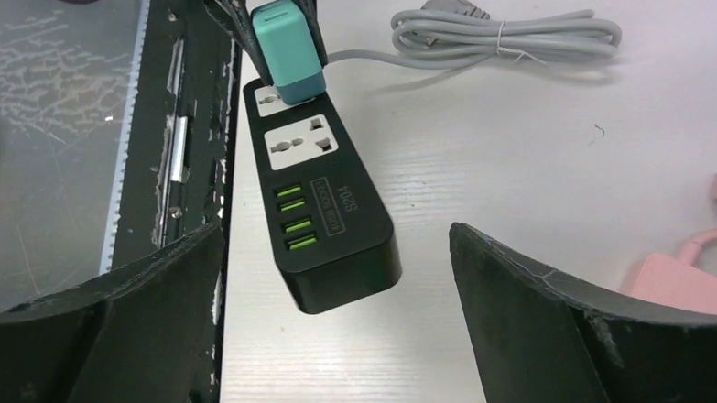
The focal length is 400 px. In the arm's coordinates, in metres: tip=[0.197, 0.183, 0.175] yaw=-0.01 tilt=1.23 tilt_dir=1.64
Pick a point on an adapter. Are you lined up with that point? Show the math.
Adapter: pixel (330, 225)
Spot straight below the gripper: (336, 233)
Gap right in the picture ≈ -0.003 m
Gap up in the picture ≈ 0.004 m
Picture right, in the arm's axes = (cos(yaw), sin(yaw)) = (cos(-0.01), sin(-0.01)) = (1.000, -0.010)
Picture up, in the arm's axes = (-sin(yaw), cos(yaw)) = (0.010, 1.000)
Move = gap right · picture right + gap up · picture up = -0.003 · (1.000, -0.010) + 0.004 · (0.010, 1.000) = (-0.003, 0.004) m
Goal = tip + move = (0.197, 0.183) + (-0.003, 0.004) = (0.194, 0.187) m
Length of the move = √((-0.003)² + 0.004²) = 0.005 m
Lined up (within 0.02 m)? 0.005 < 0.02, so yes
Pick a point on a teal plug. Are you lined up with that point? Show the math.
Teal plug: pixel (281, 29)
Spot straight below the gripper: (336, 233)
Gap right in the picture ≈ -0.028 m
Gap up in the picture ≈ 0.105 m
Picture right, in the arm's axes = (cos(yaw), sin(yaw)) = (cos(-0.01), sin(-0.01)) = (1.000, -0.010)
Picture up, in the arm's axes = (-sin(yaw), cos(yaw)) = (0.010, 1.000)
Move = gap right · picture right + gap up · picture up = -0.028 · (1.000, -0.010) + 0.105 · (0.010, 1.000) = (-0.027, 0.105) m
Goal = tip + move = (0.197, 0.183) + (-0.027, 0.105) = (0.170, 0.288) m
Length of the move = √((-0.027)² + 0.105²) = 0.108 m
Lined up (within 0.02 m)? 0.108 ≥ 0.02, so no
